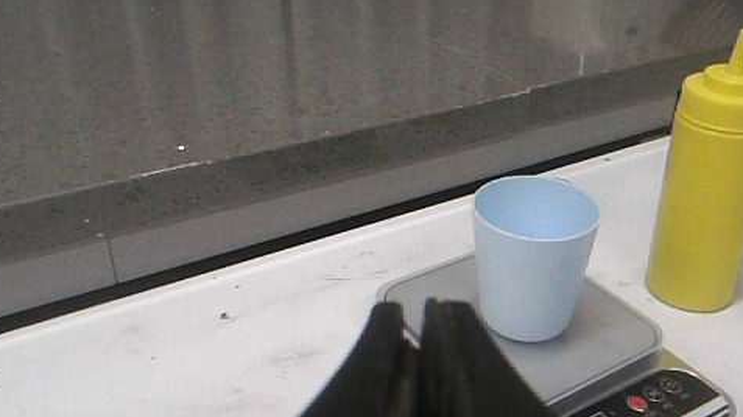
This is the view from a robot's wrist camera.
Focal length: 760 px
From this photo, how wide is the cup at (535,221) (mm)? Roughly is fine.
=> 65 millimetres.
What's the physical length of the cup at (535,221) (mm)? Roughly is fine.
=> 102 millimetres.
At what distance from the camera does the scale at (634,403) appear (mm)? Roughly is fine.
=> 450 millimetres.
